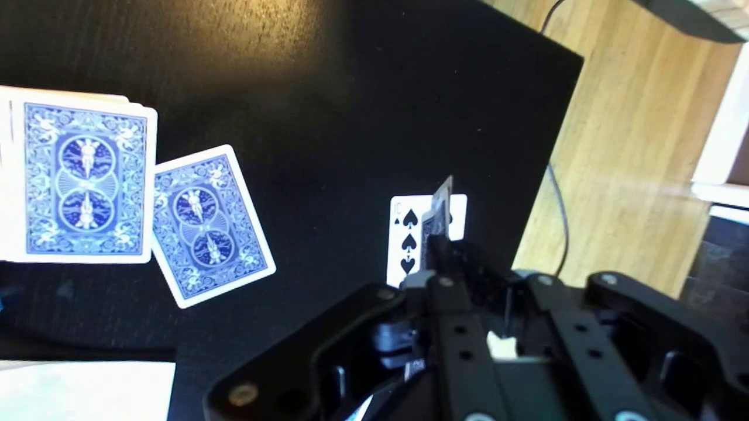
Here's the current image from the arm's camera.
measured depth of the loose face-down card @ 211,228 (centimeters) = 26.8
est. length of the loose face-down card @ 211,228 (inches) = 3.5
